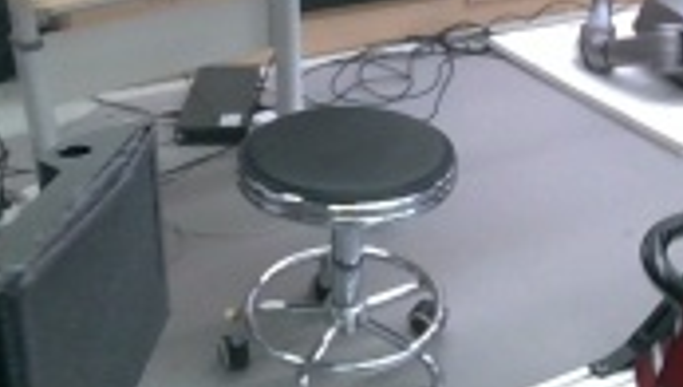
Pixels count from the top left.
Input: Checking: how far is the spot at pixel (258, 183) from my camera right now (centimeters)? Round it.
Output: Approximately 117 centimeters.
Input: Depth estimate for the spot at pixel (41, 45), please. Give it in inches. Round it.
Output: Approximately 62 inches.
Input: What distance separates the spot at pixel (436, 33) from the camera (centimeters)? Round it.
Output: Approximately 290 centimeters.
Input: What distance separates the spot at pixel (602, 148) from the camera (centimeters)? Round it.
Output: Approximately 218 centimeters.
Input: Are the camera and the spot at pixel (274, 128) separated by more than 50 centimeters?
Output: Yes.
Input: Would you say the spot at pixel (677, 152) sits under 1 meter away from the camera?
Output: No.
